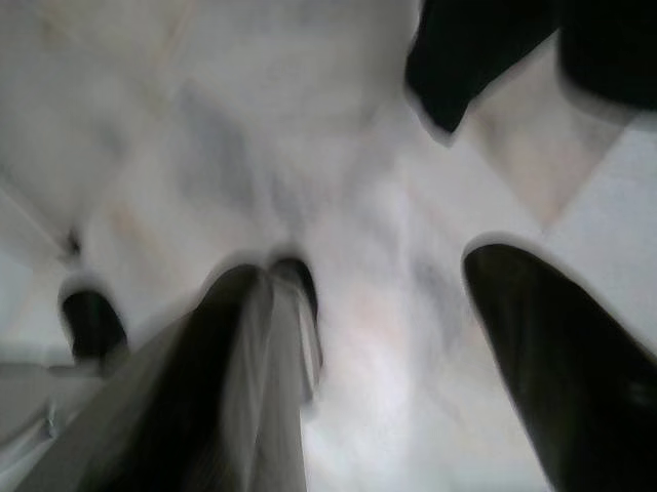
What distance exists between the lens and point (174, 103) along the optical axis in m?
0.570

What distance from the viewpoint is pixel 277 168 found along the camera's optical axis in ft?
1.903

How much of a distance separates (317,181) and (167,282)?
0.254 metres

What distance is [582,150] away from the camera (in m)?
0.601

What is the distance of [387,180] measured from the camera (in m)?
0.586

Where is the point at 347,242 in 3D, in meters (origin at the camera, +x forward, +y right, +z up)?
(0.589, 0.026, -0.002)

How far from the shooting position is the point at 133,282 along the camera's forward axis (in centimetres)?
57.8

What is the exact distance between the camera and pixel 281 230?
1.915ft

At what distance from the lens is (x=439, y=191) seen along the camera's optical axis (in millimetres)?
591

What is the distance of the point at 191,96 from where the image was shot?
0.571m

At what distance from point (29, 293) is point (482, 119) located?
2.203ft

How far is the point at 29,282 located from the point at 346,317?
1.430 feet

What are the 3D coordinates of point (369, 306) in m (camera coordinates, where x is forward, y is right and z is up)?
(0.596, 0.057, -0.095)

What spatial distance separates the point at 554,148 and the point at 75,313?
0.668 m

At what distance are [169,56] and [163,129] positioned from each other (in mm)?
100

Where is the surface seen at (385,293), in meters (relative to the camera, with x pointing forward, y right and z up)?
(0.597, 0.081, -0.075)

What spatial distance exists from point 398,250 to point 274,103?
0.889 feet

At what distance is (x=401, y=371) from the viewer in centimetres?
60.7
